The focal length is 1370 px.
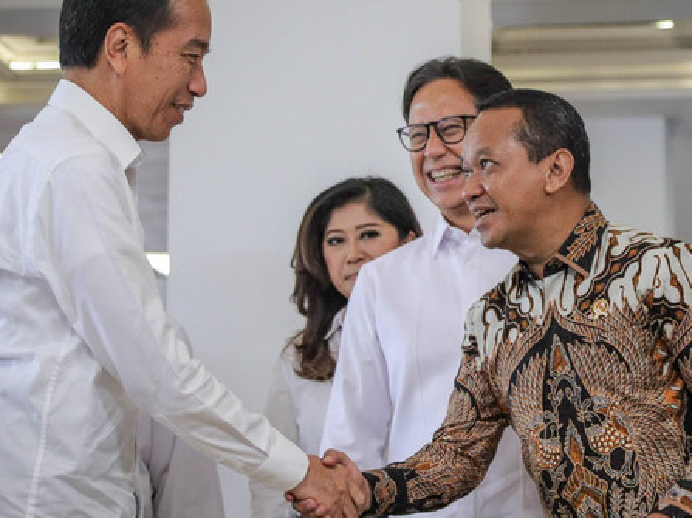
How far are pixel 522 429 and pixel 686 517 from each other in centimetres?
35

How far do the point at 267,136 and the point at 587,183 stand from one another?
1.47 meters

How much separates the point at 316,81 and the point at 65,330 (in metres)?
1.74

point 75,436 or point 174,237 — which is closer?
point 75,436

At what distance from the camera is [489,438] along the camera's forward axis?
2.39m

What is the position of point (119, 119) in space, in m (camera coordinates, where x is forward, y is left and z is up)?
(2.27, 0.37, 0.23)

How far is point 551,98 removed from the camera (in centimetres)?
238

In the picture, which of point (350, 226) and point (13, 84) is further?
point (13, 84)

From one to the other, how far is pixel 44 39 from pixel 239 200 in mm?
3958

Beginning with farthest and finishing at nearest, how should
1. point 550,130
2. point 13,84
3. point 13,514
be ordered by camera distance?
point 13,84 → point 550,130 → point 13,514

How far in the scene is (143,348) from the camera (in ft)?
6.82

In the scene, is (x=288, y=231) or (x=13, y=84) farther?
(x=13, y=84)

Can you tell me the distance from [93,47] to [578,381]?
3.12 ft

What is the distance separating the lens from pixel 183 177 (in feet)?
12.1

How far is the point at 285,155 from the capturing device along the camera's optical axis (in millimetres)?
3645

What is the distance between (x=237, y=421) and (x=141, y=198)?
27.2ft

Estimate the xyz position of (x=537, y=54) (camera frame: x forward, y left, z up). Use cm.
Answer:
(766, -107, 114)

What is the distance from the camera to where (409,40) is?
3.64 m

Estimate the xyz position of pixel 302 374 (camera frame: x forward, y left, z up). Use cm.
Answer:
(315, 10, -27)

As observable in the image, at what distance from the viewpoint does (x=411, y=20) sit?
3649mm

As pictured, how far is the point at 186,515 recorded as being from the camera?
284cm

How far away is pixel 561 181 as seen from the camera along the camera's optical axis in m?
2.31

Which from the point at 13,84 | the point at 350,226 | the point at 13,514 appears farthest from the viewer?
the point at 13,84
